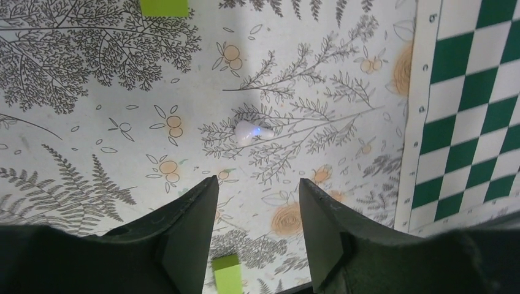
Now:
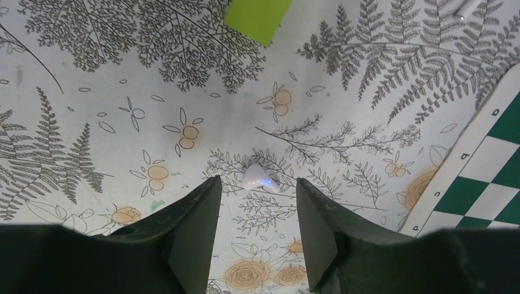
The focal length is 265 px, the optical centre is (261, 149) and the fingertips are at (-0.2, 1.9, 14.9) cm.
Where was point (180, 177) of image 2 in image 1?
[188, 162]
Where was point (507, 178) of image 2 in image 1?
[490, 17]
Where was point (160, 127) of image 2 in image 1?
[148, 129]
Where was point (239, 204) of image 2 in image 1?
[248, 162]
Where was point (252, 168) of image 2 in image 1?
[240, 126]
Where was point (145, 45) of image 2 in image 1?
[97, 69]
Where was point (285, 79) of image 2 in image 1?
[223, 36]
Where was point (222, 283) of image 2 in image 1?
[273, 235]
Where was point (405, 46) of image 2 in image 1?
out of view
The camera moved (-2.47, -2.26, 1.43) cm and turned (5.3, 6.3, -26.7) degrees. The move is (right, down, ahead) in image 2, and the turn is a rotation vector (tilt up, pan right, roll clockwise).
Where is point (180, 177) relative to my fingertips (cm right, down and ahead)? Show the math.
In image 1: (188, 162)
Lens distortion: small
Without the rotation = (188, 162) rotated by (-5.3, -6.3, 26.7) degrees = (153, 144)
Parallax in y = 144 - 177 = -33 px
Pixels from centre = 144 - 149 = -5 px
Depth = (focal length · move down - pixels from centre · move ahead) / parallax = (265 · (-2.26) - (-5) · 1.43) / (-33) = (-598.9 - (-7.15)) / (-33) = -591.75 / (-33) = 17.9 cm
Right of the camera = (x - centre x) · depth / focal length = (180 - 261) · 17.9 / 265 = -5.5 cm
Down from the camera = (y - centre y) · depth / focal length = (177 - 149) · 17.9 / 265 = 1.9 cm
Offset = (right, down, depth) - fingertips = (-5.5, 1.9, 17.9) - (-0.2, 1.9, 14.9) = (-5.3, 0.0, 3.0) cm
Would the fingertips close on that exact spot? no
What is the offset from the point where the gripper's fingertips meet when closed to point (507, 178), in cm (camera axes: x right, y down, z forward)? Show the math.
In image 1: (490, 17)
Lens distortion: small
Without the rotation = (490, 17) rotated by (-5.3, -6.3, 26.7) degrees = (465, 152)
Parallax in x = 465 - 507 = -42 px
Pixels from centre = 465 - 261 = 204 px
Depth = (focal length · move right - pixels from centre · move ahead) / parallax = (265 · (-2.47) - 204 · 1.43) / (-42) = (-654.55 - 291.72) / (-42) = -946.27 / (-42) = 22.5 cm
Right of the camera ≈ 21.2 cm
Down from the camera ≈ 2.5 cm
Offset = (right, down, depth) - fingertips = (21.2, 2.5, 22.5) - (-0.2, 1.9, 14.9) = (21.4, 0.6, 7.6) cm
Would the fingertips close on that exact spot? no
